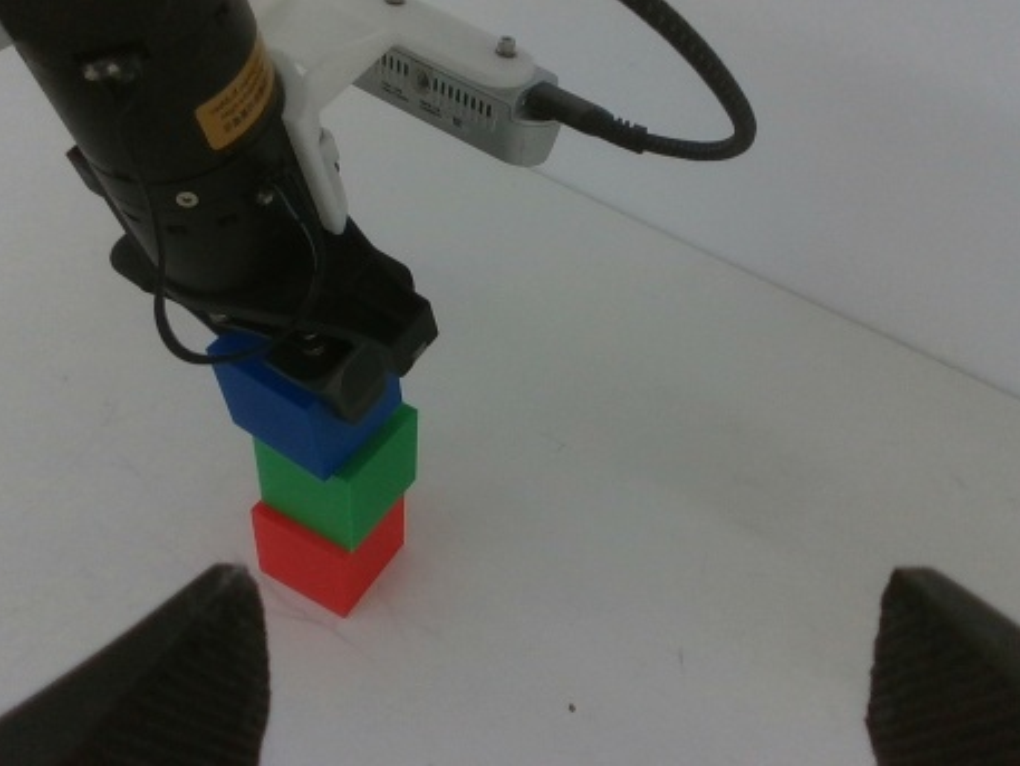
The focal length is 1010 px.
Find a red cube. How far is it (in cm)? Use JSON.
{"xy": [326, 559], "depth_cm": 46.2}
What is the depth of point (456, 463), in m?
0.565
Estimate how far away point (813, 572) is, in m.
0.541
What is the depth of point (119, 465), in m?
0.542
